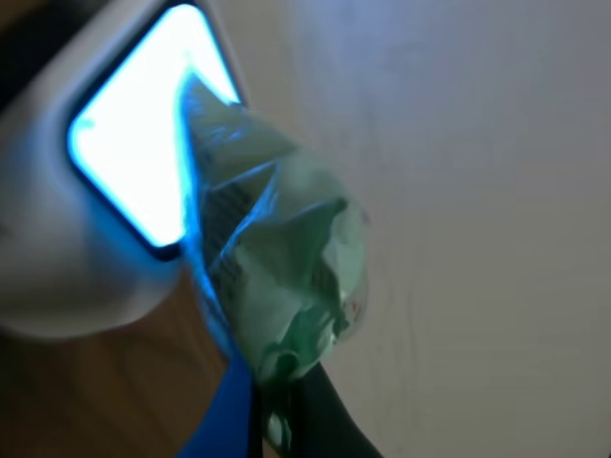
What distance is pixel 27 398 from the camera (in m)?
0.167

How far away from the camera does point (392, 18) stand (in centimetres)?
20.9

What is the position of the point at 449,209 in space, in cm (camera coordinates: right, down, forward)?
(9.7, -1.3, 29.0)

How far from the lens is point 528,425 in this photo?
19.59 inches

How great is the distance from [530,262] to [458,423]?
0.271 metres

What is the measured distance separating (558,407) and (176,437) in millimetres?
408

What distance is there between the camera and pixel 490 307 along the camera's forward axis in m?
0.358

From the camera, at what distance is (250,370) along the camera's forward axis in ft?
0.252

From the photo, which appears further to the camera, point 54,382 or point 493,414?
point 493,414

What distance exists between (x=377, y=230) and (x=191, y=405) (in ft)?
0.628

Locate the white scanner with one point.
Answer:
[139, 127]

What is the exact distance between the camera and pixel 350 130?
251mm

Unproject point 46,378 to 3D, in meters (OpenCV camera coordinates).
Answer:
(-0.119, 0.069, 0.178)

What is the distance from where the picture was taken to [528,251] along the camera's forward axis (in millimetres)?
314

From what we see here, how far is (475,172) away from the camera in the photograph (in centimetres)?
27.0

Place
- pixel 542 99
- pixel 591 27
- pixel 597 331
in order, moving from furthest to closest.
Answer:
pixel 597 331
pixel 542 99
pixel 591 27

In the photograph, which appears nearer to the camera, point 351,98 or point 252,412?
point 252,412

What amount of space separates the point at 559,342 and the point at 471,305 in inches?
3.98
